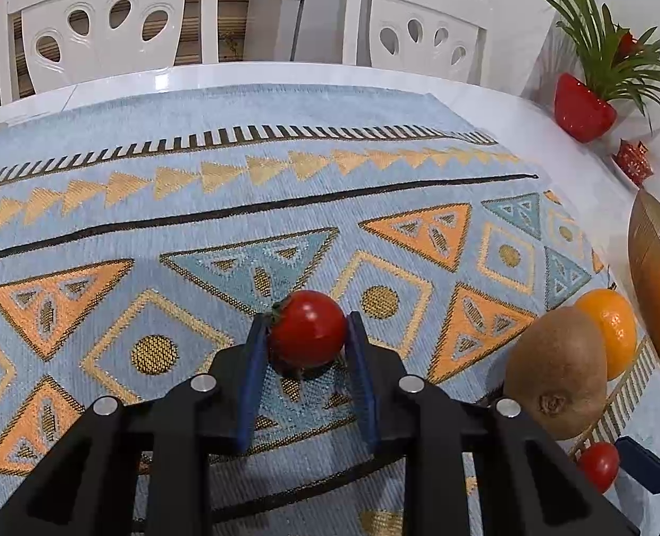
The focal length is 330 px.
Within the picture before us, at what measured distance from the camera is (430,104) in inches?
13.29

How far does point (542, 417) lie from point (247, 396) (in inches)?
4.62

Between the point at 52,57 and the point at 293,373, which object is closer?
the point at 293,373

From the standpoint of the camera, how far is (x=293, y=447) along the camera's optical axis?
106 mm

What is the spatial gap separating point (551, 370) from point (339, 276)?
0.339ft

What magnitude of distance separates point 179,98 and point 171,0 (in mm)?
273

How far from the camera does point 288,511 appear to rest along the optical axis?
9.1 centimetres

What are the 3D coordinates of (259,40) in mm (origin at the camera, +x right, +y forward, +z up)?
(-242, 955, 819)

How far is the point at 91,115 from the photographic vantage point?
201 millimetres

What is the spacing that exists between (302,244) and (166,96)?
0.686 feet

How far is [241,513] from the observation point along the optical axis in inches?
3.40

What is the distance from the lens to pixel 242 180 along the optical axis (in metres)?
0.170

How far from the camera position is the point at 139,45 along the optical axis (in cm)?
33.4

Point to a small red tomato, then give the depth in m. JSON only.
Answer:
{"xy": [308, 335], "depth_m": 0.109}

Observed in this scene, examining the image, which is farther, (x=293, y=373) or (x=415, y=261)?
(x=415, y=261)

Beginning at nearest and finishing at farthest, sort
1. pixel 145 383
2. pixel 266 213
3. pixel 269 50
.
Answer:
pixel 145 383, pixel 266 213, pixel 269 50

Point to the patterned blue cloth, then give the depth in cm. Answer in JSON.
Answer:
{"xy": [199, 200], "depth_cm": 15.5}

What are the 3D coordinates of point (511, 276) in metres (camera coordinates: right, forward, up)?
(0.111, 0.178, -0.007)

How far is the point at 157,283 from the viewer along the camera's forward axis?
126mm
